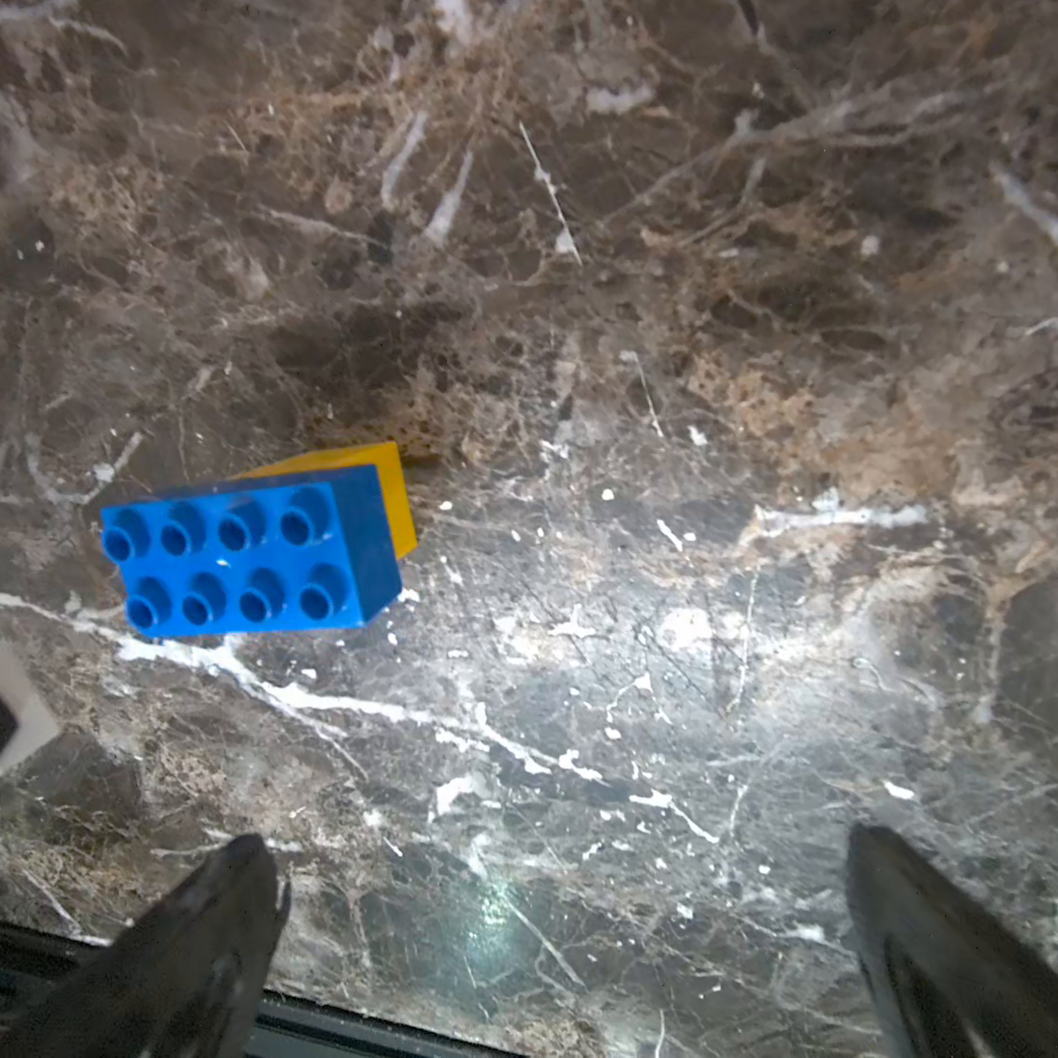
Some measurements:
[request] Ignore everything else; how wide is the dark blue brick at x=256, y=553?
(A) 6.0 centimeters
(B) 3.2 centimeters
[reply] B
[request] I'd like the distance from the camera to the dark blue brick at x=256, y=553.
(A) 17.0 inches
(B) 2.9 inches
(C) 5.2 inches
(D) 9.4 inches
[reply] C
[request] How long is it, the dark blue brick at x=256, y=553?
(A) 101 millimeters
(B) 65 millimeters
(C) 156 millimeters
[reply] B
